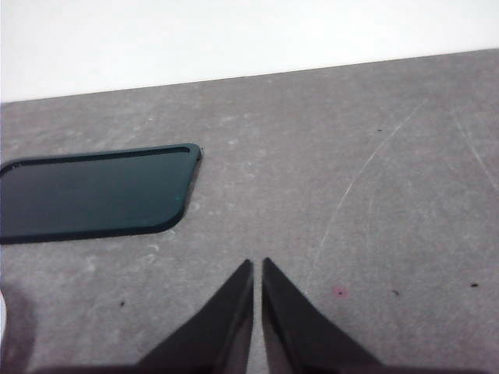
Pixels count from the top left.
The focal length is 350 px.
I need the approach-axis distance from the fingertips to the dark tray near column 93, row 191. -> 26.0 cm
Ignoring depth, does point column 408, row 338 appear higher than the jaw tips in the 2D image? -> no
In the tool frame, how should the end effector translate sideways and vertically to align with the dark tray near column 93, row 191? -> left 18.0 cm and down 7.6 cm
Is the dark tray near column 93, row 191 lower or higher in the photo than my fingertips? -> higher
